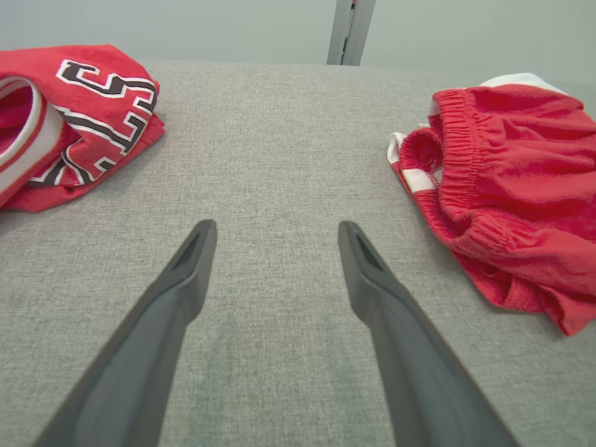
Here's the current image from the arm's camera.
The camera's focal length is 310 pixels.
Distance of the shorts at (528, 179) from the lens? Report lengths in centimeters. -> Roughly 17 cm.
Camera-to-spot at (151, 126) range? Report lengths in centimeters. -> Roughly 20 cm.
For this image, determine the depth of the spot at (568, 383). Report lengths in centimeters. -> Roughly 15 cm.
Find how much deeper the spot at (195, 89) is than the spot at (560, 300) in this image. Report lengths in centimeters. -> Roughly 13 cm.
Need depth of the spot at (36, 425) from the camera. Report lengths in centimeters. -> Roughly 11 cm.
